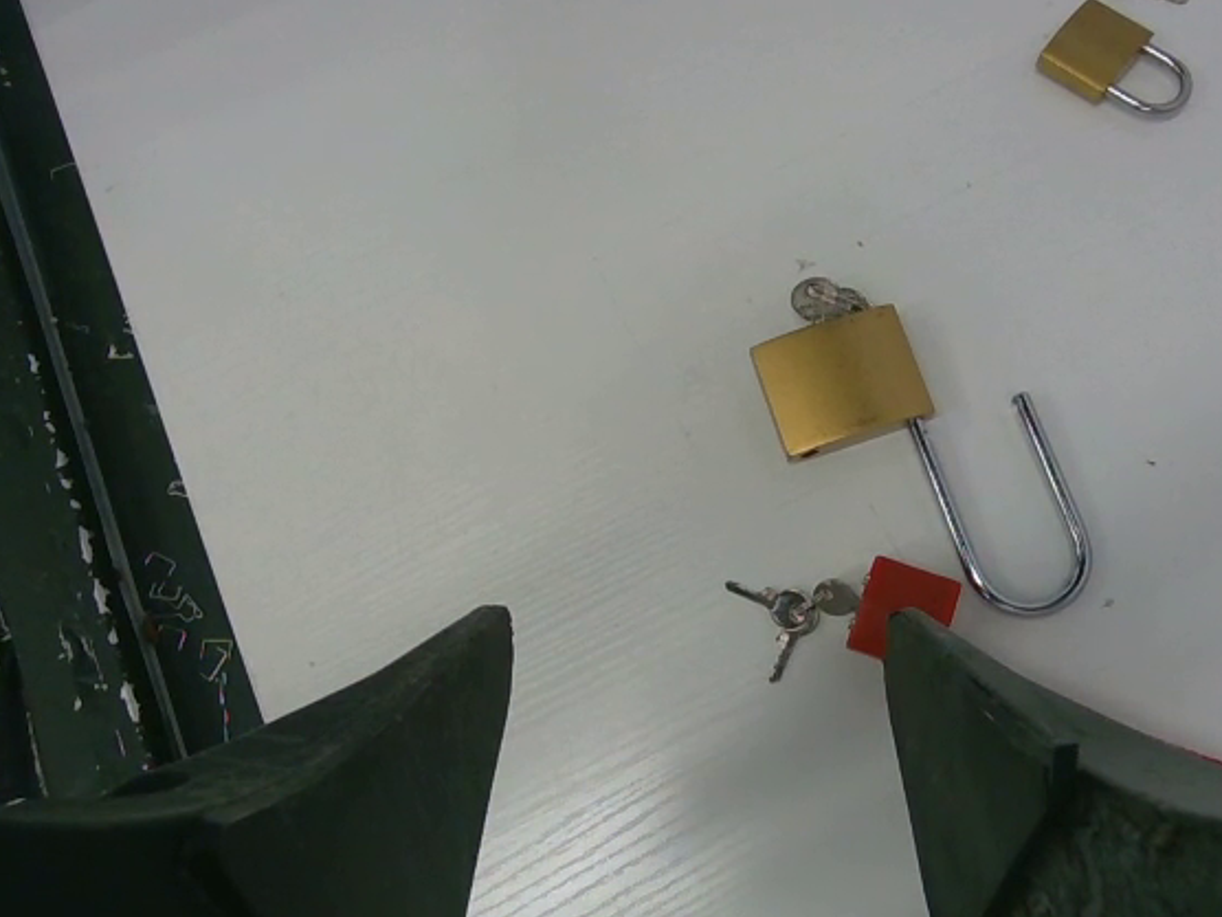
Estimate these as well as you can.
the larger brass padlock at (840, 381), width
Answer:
2.2 inches
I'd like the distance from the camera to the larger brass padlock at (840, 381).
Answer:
12.3 inches
